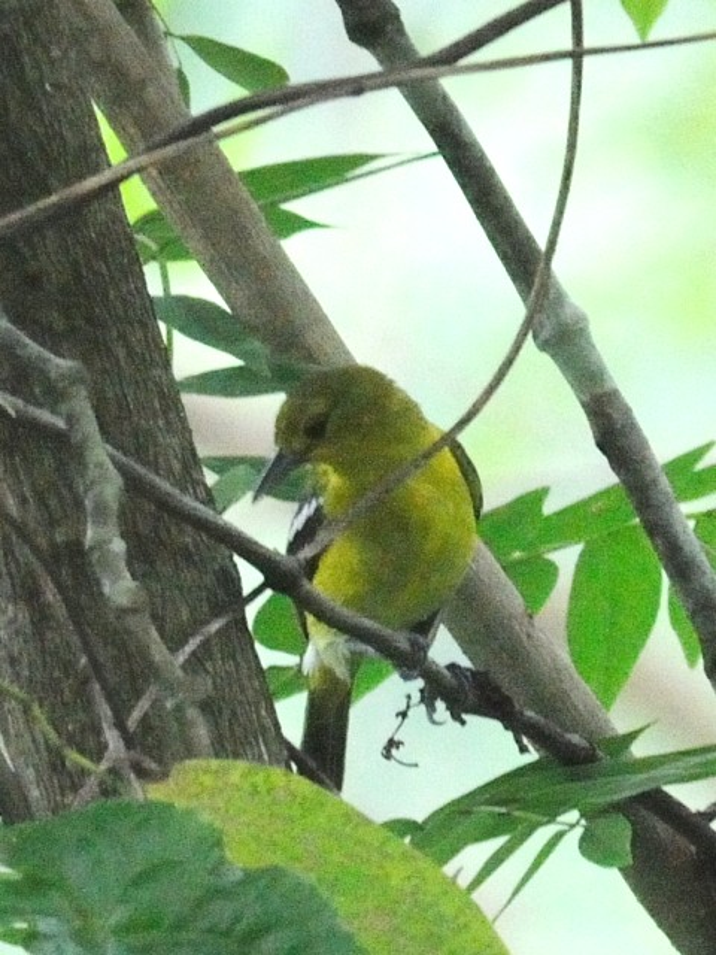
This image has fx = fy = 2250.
If I'm looking through this camera, how far away is the bird perched on branch seen at 381,539 (centimetres)? Reply in plain English. The bird perched on branch seen at 381,539 has a depth from the camera of 71.0 centimeters.
